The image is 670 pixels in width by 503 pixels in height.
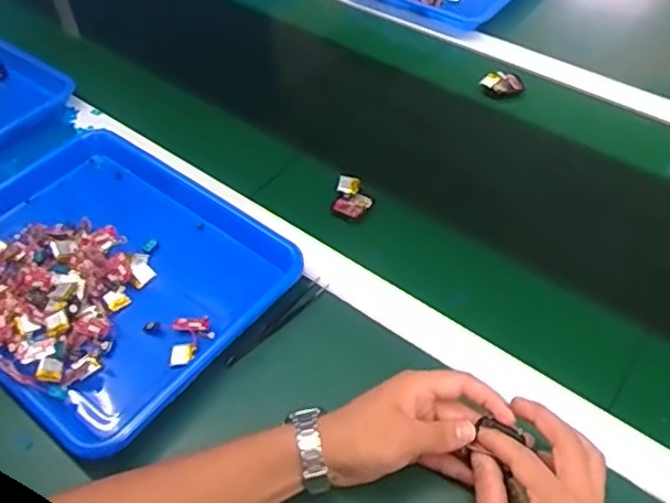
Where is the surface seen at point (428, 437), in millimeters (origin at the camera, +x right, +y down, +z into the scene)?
(64, 127, 442)

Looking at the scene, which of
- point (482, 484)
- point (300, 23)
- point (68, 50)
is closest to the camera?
point (482, 484)

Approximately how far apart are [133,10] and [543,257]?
1020 millimetres

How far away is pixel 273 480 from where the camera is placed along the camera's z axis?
0.443 metres

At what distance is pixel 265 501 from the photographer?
0.443m

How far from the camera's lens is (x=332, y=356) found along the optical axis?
60.4 centimetres

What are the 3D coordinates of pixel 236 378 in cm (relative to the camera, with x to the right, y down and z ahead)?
(-8.5, 11.0, 56.4)

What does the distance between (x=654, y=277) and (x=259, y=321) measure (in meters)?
1.037

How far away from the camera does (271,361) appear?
0.579 meters

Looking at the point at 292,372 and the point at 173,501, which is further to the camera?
the point at 292,372

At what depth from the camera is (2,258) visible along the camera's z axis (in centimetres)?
62.0

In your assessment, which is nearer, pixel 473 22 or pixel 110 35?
pixel 473 22

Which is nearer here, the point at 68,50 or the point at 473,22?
the point at 473,22

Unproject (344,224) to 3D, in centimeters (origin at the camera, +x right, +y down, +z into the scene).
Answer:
(1.0, -2.8, 66.2)

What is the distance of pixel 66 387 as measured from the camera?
0.544 meters

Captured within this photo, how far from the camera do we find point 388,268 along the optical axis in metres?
0.639

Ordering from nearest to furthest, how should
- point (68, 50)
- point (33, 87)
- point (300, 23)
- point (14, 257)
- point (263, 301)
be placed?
point (263, 301) < point (14, 257) < point (33, 87) < point (300, 23) < point (68, 50)

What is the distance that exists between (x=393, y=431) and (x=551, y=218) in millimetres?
1069

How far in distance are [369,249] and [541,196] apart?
848 mm

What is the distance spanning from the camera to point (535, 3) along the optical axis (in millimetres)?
989

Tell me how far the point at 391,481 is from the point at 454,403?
0.260ft

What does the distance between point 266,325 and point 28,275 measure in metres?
0.223

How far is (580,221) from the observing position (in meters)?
1.361
